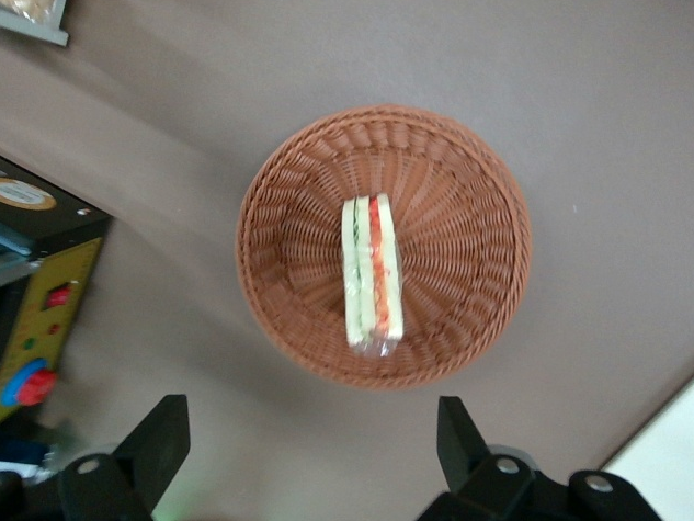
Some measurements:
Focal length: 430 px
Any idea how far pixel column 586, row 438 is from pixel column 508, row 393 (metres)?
That's roughly 0.119 m.
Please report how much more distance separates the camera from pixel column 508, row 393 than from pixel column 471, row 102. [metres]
Pixel column 508, row 393 is 0.089 m farther back.
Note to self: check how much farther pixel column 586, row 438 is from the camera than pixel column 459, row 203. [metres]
I'd say 0.082 m.
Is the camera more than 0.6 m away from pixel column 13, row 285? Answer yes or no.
No.
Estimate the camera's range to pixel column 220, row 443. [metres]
0.564 m or so.
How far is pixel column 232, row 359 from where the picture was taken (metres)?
The depth is 0.527 m.
